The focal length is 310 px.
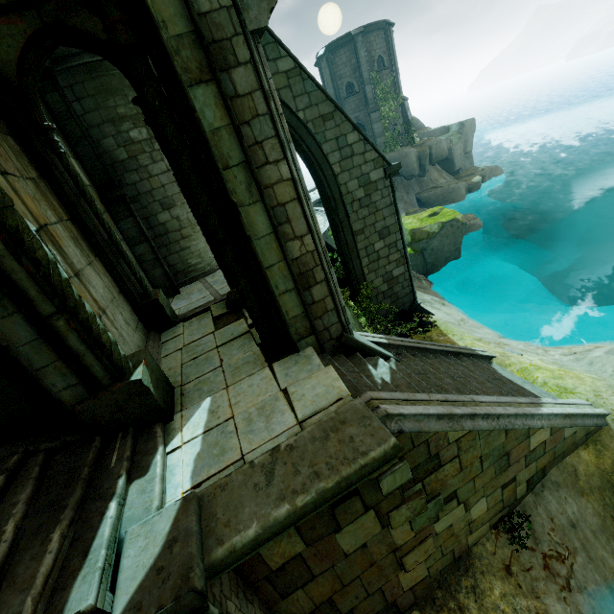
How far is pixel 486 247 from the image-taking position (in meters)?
21.4

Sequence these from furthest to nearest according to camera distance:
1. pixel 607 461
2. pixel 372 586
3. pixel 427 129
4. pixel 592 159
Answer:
pixel 592 159 → pixel 427 129 → pixel 607 461 → pixel 372 586

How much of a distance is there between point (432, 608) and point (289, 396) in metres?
5.02

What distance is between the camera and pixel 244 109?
4.08m

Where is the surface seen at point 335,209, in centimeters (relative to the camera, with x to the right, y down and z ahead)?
(86, -295, 930)

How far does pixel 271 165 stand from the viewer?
4.41 metres

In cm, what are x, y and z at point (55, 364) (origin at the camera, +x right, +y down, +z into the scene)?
(-342, 77, 417)

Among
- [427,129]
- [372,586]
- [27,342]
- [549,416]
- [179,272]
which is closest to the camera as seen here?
[27,342]

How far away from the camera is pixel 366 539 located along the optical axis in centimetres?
439

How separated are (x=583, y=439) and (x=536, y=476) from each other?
4.18ft

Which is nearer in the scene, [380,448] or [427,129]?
[380,448]

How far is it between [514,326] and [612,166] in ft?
122

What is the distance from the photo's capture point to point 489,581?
18.1 feet

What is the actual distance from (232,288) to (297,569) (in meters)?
6.73

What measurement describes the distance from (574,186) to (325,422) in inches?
1791

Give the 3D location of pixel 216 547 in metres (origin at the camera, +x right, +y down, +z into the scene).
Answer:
(-0.88, 2.34, 2.99)

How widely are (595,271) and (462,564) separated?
2586 centimetres

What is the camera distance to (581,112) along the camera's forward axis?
254 feet

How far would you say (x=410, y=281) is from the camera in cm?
1104

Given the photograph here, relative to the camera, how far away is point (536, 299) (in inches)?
563

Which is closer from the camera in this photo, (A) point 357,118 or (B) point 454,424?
(B) point 454,424

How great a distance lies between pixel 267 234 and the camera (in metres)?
4.65

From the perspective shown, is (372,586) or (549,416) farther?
(549,416)
